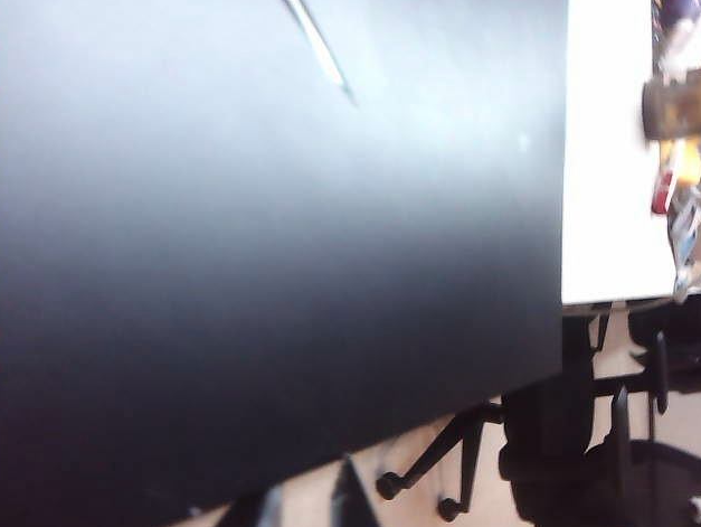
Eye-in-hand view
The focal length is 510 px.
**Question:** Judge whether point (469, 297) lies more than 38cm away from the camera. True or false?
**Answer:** false

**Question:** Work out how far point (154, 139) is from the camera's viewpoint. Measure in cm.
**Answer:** 8.6

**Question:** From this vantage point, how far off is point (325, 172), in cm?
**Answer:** 11.9

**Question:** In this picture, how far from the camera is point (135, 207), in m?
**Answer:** 0.084

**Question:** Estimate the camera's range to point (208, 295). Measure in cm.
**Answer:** 9.4

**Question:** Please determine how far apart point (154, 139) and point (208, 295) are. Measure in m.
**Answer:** 0.029

